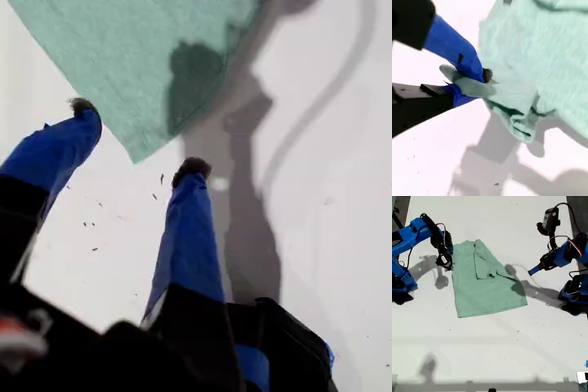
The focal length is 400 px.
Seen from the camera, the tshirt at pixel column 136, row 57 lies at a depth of 26.2 centimetres.
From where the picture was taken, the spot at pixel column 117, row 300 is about 33.1 centimetres away.
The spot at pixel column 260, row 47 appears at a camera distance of 24.4 centimetres.
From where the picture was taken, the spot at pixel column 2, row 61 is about 28.8 centimetres away.
